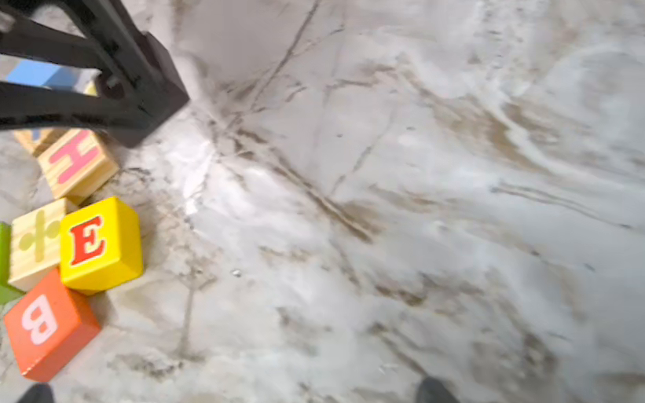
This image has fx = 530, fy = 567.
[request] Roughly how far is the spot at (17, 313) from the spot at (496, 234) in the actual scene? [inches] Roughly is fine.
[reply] 7 in
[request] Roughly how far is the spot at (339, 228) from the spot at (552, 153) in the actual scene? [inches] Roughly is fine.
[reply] 3 in
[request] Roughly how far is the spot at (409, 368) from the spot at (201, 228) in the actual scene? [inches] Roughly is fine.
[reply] 4 in
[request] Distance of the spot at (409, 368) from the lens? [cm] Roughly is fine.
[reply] 19 cm
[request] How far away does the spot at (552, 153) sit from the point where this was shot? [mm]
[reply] 206 mm
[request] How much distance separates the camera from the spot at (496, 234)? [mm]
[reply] 200 mm
